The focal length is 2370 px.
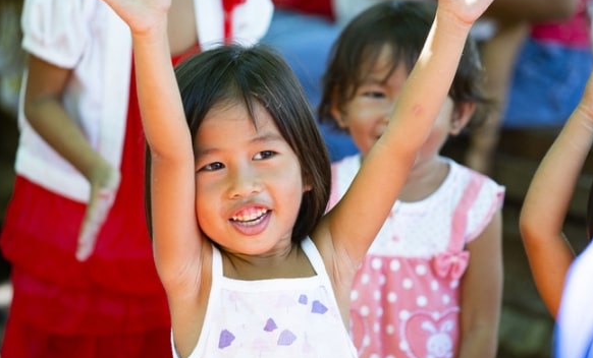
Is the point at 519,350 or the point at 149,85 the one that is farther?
the point at 519,350

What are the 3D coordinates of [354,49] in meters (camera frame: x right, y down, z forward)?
(0.12, -0.27, 4.92)

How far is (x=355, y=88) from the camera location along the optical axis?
488 cm

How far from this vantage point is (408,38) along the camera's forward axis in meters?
4.80

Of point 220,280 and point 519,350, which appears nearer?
point 220,280

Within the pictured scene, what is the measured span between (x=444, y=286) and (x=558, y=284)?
92 cm

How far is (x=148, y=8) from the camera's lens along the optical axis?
3.42m

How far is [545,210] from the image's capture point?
3651 millimetres

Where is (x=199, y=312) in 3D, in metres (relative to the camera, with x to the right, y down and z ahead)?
(-0.16, 0.21, 3.78)

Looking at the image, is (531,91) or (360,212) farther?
(531,91)

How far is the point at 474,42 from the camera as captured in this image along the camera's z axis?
5.00m

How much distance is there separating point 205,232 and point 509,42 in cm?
369

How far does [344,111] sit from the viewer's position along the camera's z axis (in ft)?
16.3

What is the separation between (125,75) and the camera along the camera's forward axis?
5.00 metres

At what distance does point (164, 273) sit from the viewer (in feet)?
12.2

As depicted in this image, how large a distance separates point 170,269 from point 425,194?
1145mm

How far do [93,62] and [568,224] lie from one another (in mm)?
3028

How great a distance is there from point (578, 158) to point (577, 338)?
0.92m

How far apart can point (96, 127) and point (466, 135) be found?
2.99m

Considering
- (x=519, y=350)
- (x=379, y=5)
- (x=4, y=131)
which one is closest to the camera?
(x=379, y=5)

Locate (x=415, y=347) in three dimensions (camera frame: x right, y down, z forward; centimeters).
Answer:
(23, 33, 458)

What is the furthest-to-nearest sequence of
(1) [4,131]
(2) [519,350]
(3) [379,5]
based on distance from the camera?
1. (1) [4,131]
2. (2) [519,350]
3. (3) [379,5]

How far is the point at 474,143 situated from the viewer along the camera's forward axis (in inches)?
298
